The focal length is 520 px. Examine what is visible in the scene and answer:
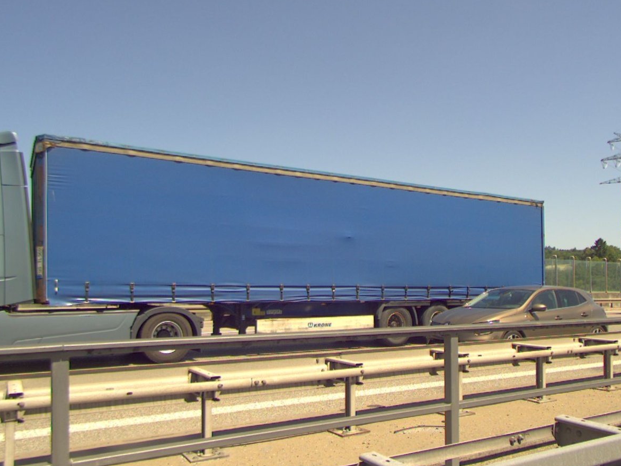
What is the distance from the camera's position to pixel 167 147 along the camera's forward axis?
1029 cm

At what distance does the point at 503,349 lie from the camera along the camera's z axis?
6.09 metres

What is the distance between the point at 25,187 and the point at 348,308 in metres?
7.37

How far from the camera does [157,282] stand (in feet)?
32.6

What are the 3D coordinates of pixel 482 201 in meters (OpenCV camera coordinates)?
(4.85, -0.83, 14.79)

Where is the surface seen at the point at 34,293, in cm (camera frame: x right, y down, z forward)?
(-473, 100, 894)

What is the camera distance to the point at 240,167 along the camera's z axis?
11068 millimetres

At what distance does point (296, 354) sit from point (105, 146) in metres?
5.33

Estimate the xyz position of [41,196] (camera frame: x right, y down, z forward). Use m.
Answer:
(-4.70, -0.60, 9.21)

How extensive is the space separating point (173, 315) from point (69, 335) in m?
1.83

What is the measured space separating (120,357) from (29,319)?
207cm

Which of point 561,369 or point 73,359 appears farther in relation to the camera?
point 73,359

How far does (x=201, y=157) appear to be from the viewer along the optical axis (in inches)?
419

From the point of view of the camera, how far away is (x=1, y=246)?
8.81 meters

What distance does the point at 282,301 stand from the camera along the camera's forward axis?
1306 cm

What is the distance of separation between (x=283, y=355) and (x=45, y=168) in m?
5.47

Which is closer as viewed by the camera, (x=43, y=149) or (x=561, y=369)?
(x=561, y=369)

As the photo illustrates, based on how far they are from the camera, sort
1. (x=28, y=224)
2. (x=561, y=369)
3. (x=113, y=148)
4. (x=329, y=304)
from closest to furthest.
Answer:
(x=561, y=369), (x=28, y=224), (x=113, y=148), (x=329, y=304)

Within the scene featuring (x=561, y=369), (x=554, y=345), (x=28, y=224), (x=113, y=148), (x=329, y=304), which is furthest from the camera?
(x=329, y=304)

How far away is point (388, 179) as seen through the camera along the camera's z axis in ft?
42.6

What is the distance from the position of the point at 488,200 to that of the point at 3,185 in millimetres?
11861

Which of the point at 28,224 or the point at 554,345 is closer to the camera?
the point at 554,345

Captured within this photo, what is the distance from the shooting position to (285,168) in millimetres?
11585
